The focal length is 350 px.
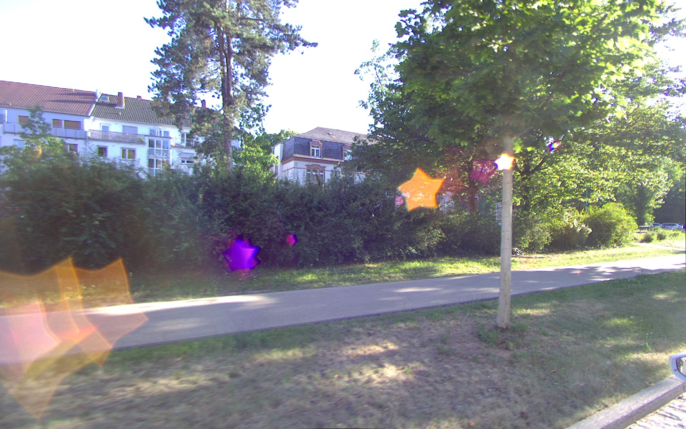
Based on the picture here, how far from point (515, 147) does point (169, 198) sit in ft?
24.5

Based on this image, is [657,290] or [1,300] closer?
[1,300]

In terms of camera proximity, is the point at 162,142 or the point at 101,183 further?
the point at 162,142

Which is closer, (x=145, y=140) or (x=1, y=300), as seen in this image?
(x=1, y=300)

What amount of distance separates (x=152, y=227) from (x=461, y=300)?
6168 mm

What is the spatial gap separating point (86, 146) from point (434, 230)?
148 ft

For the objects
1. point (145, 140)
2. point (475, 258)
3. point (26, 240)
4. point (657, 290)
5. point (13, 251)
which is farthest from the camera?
point (145, 140)

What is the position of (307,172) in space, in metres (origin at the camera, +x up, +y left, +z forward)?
(6.46, 5.85, 53.29)

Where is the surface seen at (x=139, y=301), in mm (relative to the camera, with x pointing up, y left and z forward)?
(-1496, 3816, 6514)

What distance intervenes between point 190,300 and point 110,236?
1993 millimetres

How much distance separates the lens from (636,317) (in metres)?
6.02

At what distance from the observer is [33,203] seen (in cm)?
639

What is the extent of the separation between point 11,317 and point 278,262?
181 inches

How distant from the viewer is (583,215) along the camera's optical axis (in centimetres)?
1745

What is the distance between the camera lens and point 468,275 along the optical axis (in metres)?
9.45

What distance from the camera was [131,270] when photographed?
6.82m

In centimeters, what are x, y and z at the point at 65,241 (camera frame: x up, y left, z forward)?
(-44, 519, 652)

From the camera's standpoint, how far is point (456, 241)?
452 inches

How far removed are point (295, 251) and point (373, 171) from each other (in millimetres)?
5573

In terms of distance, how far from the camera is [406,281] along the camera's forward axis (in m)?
8.61

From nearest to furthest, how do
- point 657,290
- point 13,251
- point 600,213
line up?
1. point 13,251
2. point 657,290
3. point 600,213

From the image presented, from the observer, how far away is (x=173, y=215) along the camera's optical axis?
24.1 feet

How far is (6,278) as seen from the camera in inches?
238
